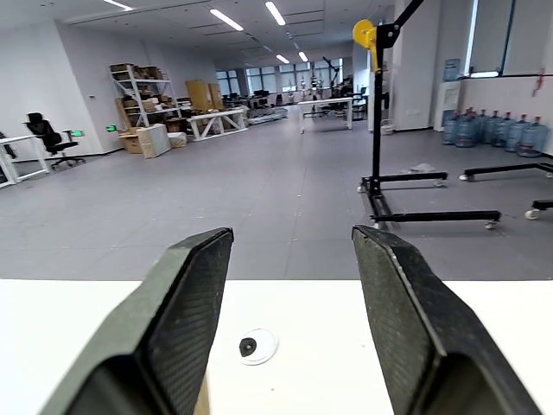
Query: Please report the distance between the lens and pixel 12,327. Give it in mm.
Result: 429
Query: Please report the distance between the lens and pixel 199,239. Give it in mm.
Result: 79
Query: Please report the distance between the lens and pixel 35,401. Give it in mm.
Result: 313
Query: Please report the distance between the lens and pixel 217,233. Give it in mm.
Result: 88
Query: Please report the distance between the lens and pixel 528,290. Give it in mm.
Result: 391
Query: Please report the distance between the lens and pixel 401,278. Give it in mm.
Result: 63
